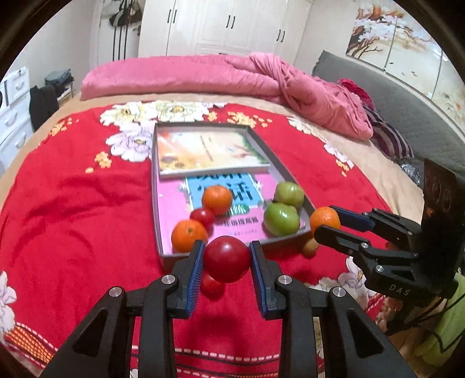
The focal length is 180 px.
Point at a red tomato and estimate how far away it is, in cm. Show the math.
Pixel: (226, 256)
Edges: (210, 275), (243, 242)
Size in pixels = √((243 − 210)² + (275 − 242)²) = 47 px
Physical size ≈ 2.9 cm
Distance from the camera = focal length × physical size / size in pixels = 180 × 2.9 / 47 = 11.1 cm
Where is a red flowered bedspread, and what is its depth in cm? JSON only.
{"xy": [76, 222], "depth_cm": 18.7}
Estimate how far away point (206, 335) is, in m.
0.142
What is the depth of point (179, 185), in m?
0.266
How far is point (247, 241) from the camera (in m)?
0.226
